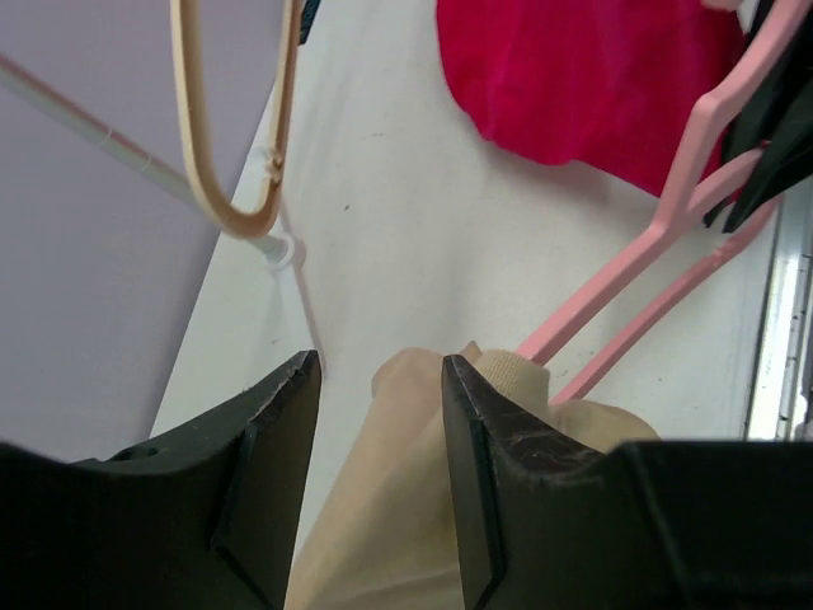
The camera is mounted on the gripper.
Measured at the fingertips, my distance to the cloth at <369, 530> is 5.8 cm.
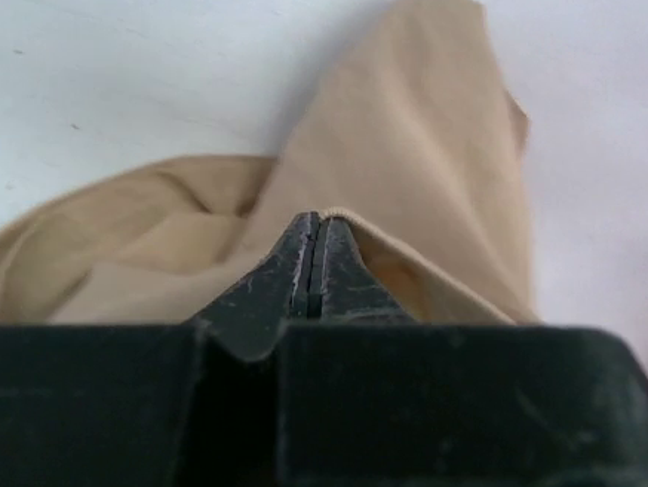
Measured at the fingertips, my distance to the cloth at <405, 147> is 14.0 cm.
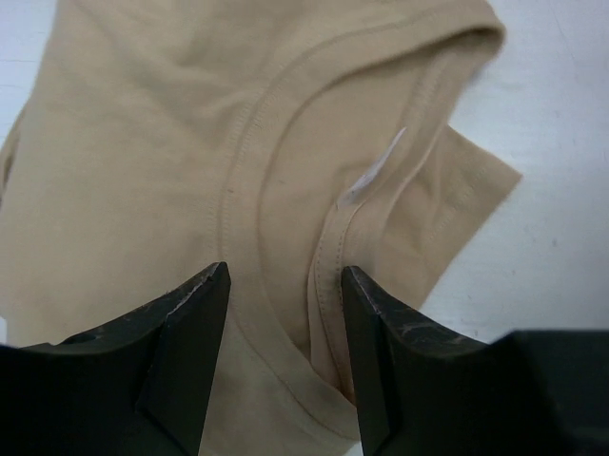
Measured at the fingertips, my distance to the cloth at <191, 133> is 8.7 cm.
